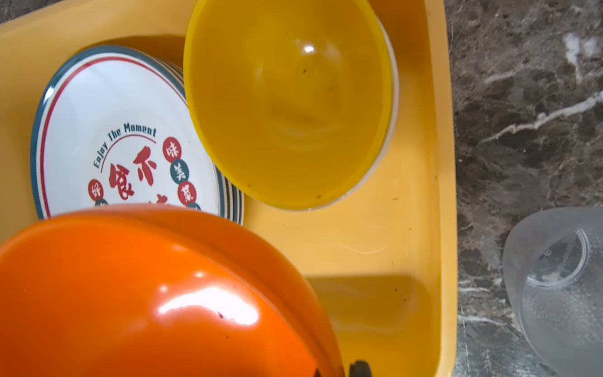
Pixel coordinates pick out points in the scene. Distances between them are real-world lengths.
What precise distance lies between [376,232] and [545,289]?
11.7 centimetres

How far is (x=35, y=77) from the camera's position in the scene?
28.1 cm

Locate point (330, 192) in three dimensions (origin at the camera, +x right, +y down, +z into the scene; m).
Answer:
(0.017, 0.002, 0.158)

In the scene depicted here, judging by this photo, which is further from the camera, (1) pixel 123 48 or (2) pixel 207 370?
(1) pixel 123 48

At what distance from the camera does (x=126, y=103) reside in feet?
0.860

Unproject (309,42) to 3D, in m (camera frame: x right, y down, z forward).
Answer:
(0.006, -0.080, 0.185)

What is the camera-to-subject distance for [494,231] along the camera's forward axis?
0.190 meters

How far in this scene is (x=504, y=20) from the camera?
0.585 ft

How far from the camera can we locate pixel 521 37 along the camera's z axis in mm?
175

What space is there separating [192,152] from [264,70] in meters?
0.088

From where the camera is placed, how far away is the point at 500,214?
18.8 cm

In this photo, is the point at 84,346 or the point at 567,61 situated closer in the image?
the point at 84,346

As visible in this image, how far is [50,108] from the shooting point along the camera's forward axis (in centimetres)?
28.0

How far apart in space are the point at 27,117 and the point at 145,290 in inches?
10.21

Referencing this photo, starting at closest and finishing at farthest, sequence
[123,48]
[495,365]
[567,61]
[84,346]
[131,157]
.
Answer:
[84,346]
[567,61]
[495,365]
[123,48]
[131,157]

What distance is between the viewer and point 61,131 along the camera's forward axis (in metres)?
0.287

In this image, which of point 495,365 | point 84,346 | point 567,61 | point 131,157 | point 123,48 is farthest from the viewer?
point 131,157

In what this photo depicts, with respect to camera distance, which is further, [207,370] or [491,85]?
[491,85]

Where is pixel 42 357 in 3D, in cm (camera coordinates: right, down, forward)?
(-8.5, 5.3, 11.1)

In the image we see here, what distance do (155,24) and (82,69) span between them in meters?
0.077

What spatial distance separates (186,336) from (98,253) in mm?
47

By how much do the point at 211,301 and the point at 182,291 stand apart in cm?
1.1

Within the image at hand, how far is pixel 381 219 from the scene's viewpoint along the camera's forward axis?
0.715ft
